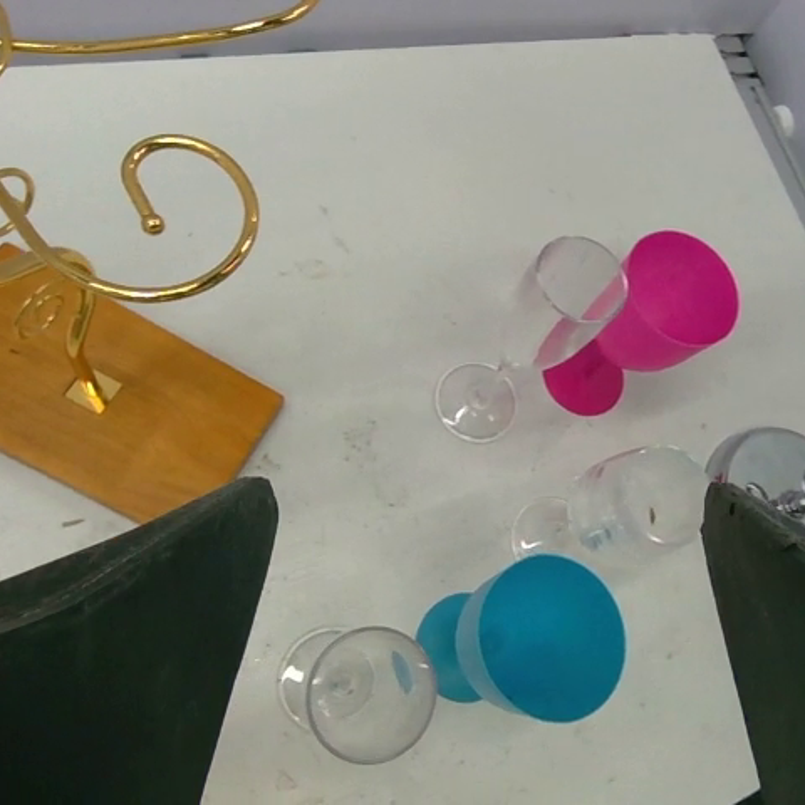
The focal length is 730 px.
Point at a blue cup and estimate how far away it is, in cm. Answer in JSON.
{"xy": [524, 638], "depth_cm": 37.4}
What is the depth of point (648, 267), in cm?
49.7
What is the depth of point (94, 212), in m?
0.529
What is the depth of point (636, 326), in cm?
46.9
